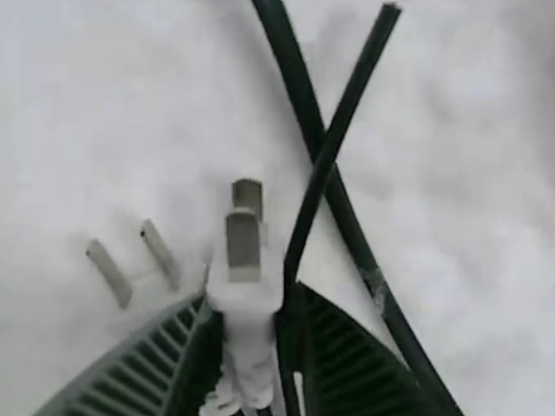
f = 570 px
the white two-prong plug near <245, 260> observed depth	0.109 m
distance from the white two-prong plug near <245, 260> to pixel <396, 59>	0.049 m
measured depth of pixel <38, 28>	0.110 m
